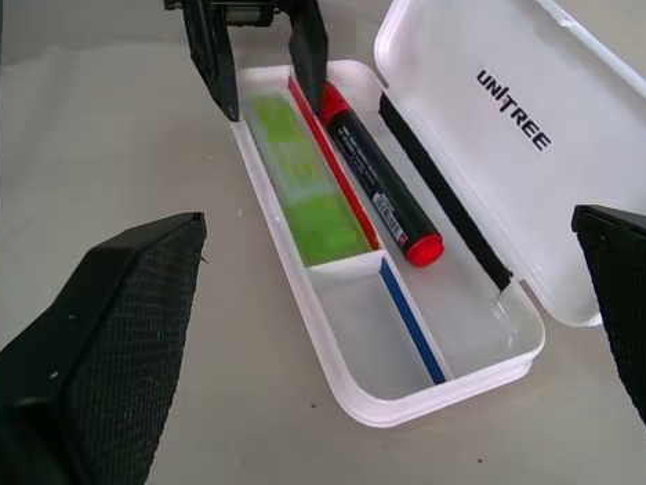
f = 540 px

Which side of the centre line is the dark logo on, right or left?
right
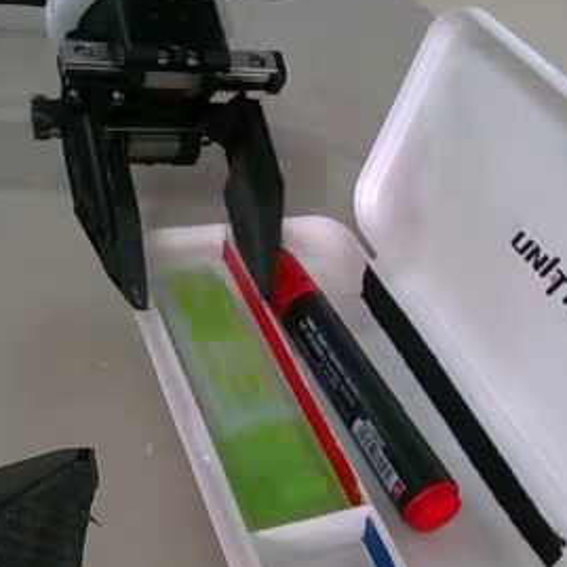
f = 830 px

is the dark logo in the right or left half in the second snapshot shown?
right
